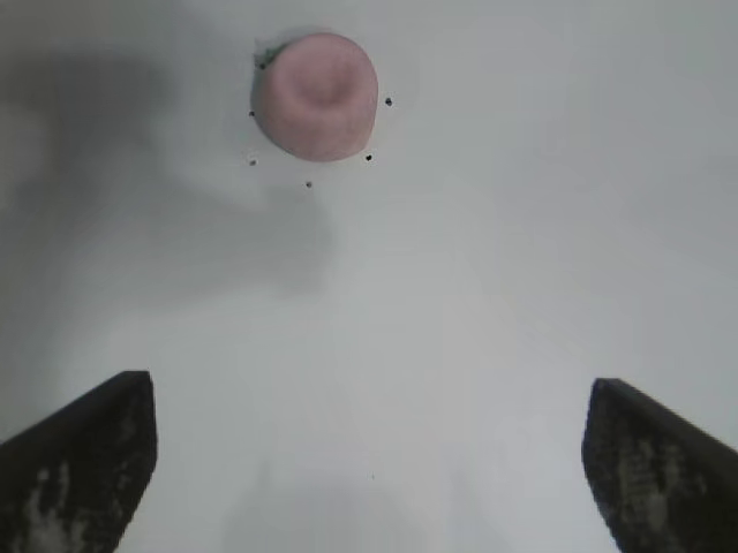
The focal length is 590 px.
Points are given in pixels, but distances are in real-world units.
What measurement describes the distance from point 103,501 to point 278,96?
207 mm

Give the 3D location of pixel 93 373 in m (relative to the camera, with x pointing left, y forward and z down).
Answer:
(0.135, 0.289, 0.053)

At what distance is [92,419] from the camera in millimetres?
96

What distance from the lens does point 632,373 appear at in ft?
0.98

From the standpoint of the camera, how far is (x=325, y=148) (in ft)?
0.93

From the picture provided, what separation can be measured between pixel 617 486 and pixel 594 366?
20.0cm

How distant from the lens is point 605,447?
113 millimetres

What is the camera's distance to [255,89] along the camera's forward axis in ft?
0.98

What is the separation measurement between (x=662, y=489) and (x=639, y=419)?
0.037 ft

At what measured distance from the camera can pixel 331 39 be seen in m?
0.28

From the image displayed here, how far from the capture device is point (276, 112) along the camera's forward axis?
0.906ft

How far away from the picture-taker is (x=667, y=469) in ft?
0.31

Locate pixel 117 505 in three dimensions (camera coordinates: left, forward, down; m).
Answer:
(0.045, 0.105, 0.042)

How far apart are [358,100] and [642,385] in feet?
0.65

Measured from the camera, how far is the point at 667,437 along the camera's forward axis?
9.5 cm

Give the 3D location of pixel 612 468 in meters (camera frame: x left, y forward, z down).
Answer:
(-0.044, 0.111, 0.038)
